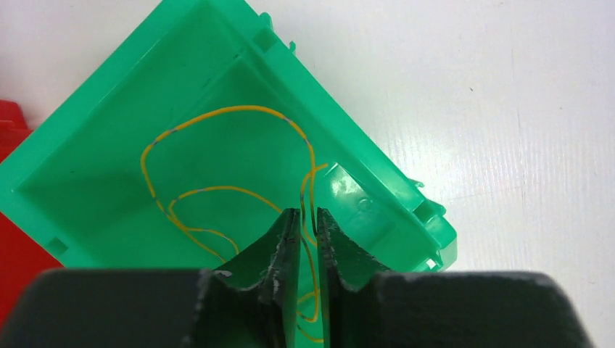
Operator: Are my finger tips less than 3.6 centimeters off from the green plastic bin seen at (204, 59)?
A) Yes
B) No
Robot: B)
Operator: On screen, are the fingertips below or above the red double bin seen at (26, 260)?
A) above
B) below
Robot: A)
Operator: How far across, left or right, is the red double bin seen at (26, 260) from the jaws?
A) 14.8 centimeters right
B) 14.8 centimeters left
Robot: B)
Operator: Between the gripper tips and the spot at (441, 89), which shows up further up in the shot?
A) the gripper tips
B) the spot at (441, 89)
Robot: B)
